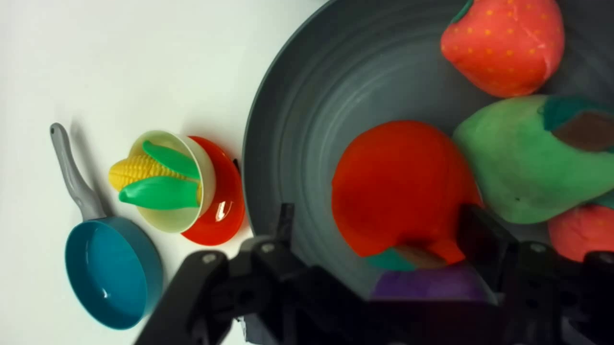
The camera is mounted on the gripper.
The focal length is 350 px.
- To get the red apple plush toy more centred, should the arm rotate the camera a bit right?
A. no B. yes
- B. yes
- If one arm comes in from the left edge of the photo and another from the right, which arm is farther from the red apple plush toy, right or left?
A. right B. left
- B. left
